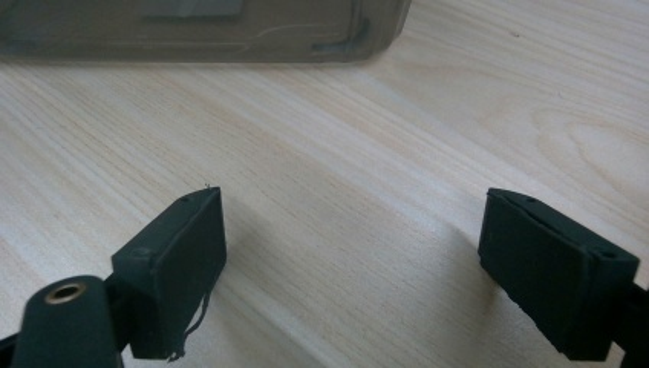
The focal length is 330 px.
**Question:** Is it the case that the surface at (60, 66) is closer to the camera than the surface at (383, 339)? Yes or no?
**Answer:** No

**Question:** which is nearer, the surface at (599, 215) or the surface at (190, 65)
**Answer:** The surface at (599, 215)

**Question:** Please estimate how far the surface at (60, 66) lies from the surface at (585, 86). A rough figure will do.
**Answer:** Roughly 22cm

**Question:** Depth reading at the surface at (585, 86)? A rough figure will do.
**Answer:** Roughly 14cm

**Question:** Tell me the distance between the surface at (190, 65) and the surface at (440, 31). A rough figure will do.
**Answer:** Roughly 11cm

